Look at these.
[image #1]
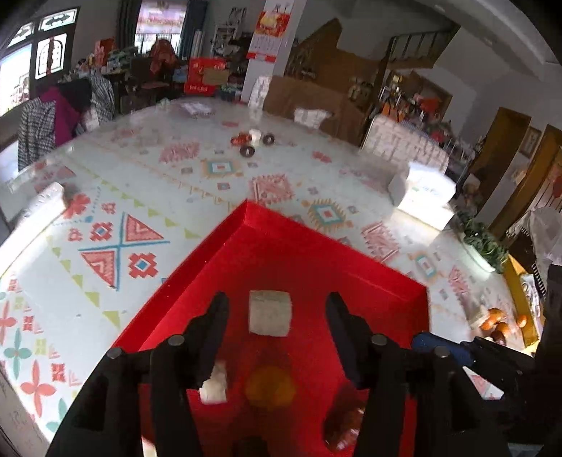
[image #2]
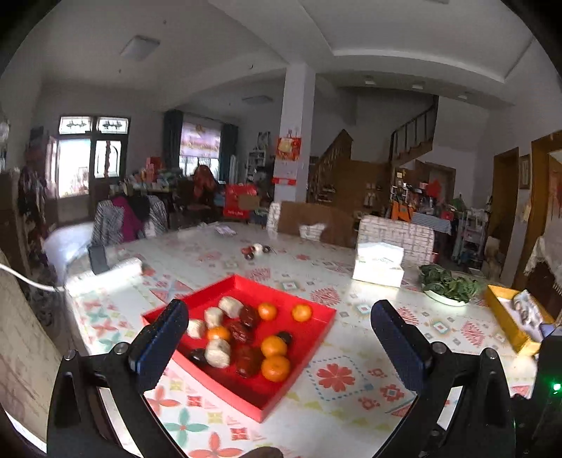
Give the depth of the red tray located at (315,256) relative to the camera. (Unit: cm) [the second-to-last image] 24.0
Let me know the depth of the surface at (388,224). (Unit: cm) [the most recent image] 97.5
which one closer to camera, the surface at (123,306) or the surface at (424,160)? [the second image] surface at (123,306)
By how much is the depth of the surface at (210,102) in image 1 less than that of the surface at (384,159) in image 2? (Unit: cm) 368.5
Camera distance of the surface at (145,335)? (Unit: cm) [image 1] 13.0
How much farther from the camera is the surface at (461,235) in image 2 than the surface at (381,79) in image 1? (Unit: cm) 59.9
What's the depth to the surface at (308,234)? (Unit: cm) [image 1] 22.9
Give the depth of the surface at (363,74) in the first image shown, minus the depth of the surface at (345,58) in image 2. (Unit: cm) 83.9
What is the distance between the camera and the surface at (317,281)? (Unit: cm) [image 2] 53.9
